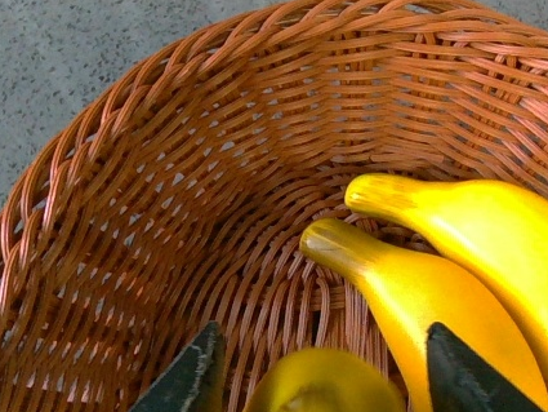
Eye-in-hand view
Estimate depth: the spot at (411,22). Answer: roughly 16.4 cm
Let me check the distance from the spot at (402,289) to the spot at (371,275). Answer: roughly 1.1 cm
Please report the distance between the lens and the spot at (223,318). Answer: roughly 18.3 cm
